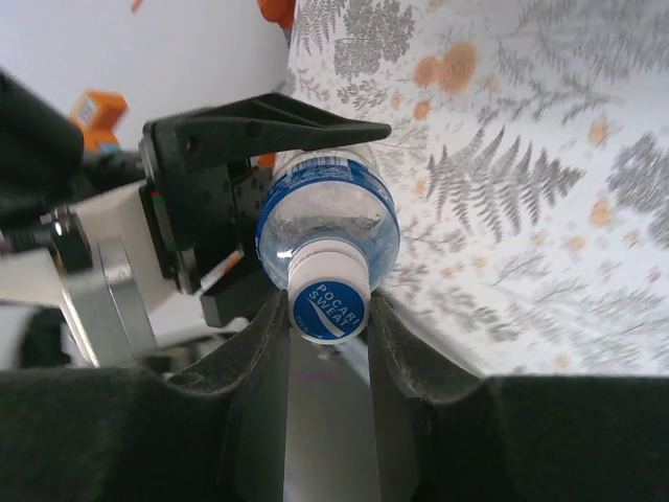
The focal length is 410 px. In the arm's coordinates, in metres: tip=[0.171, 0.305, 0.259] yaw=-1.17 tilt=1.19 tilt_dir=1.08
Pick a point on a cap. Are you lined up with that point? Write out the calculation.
Cap: pixel (328, 271)
Spot straight below the gripper: (633, 265)
Offset right in the image: about 0.011 m, after correcting for the viewing angle (in raw pixels, the point is left of the landing spot)
Offset up in the image: about 0.013 m
Image right, in the arm's axes = (cos(yaw), sin(yaw)) = (cos(-1.17), sin(-1.17)) = (0.390, -0.921)
Image up, in the arm's axes = (-sin(yaw), cos(yaw)) = (0.921, 0.390)
Move = offset right * image right + offset up * image up = 0.011 * (0.390, -0.921) + 0.013 * (0.921, 0.390) = (0.016, -0.005) m
Goal = tip + move = (0.171, 0.305) + (0.016, -0.005) = (0.187, 0.300) m
Length of the move = sqrt(0.016^2 + (-0.005)^2) = 0.017 m
Lined up (within 0.02 m)? 0.017 < 0.02, so yes
